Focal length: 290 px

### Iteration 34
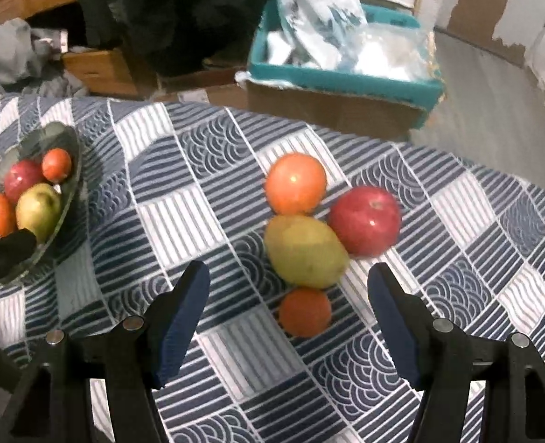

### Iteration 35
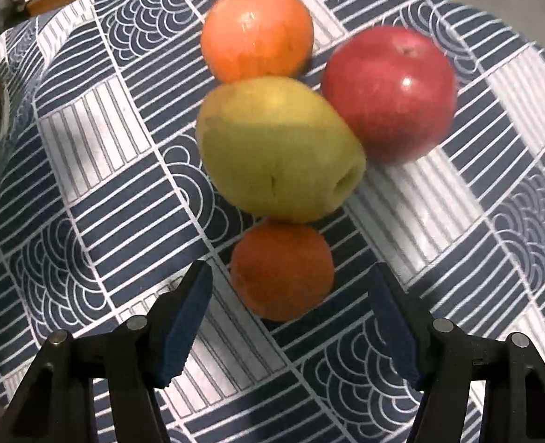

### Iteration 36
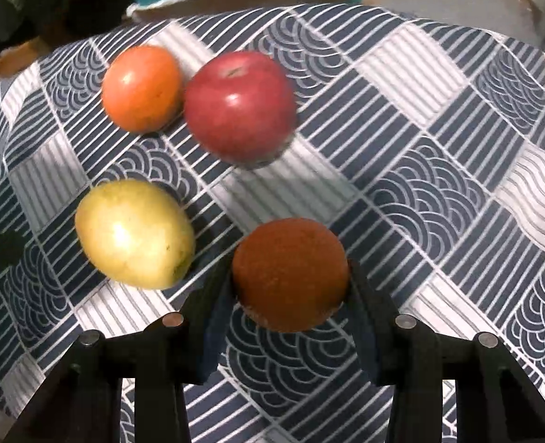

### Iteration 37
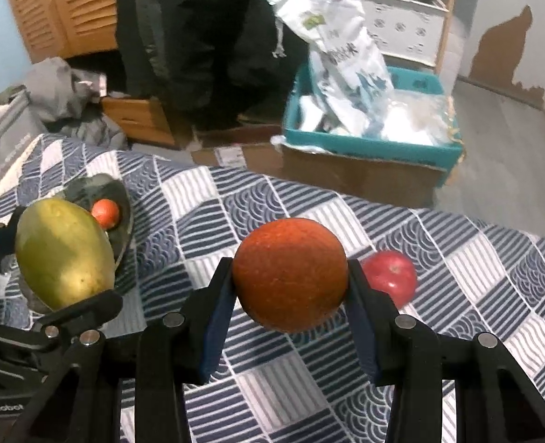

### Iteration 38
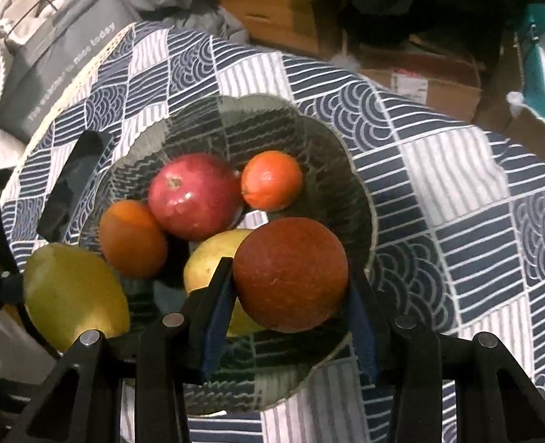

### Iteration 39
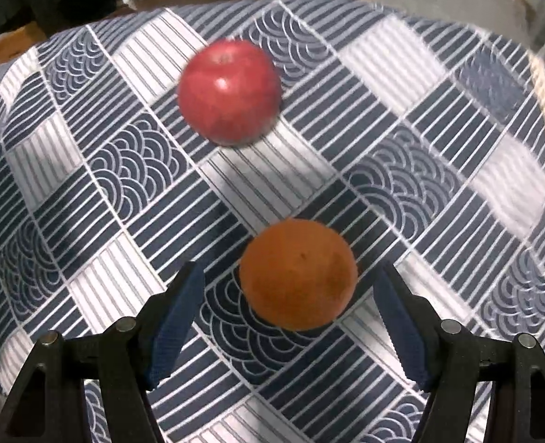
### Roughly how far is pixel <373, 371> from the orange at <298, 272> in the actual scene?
About 10.0 cm

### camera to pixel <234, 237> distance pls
About 19.5 cm

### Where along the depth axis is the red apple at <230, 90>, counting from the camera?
About 15.0 cm

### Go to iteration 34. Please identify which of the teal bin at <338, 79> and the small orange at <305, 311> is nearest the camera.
The small orange

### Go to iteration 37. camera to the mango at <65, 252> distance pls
About 11.8 cm

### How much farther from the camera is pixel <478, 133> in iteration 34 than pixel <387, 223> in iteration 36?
64.4 cm

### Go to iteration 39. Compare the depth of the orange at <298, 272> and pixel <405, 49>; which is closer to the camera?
The orange at <298, 272>

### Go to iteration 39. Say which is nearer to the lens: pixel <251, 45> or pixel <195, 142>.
Pixel <251, 45>

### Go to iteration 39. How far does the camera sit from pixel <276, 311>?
About 14.0 cm

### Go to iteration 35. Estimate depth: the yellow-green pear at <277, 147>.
About 9.7 cm

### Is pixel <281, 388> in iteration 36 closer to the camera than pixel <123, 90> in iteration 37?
Yes

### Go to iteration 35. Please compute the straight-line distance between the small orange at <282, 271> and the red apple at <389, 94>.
About 8.4 cm

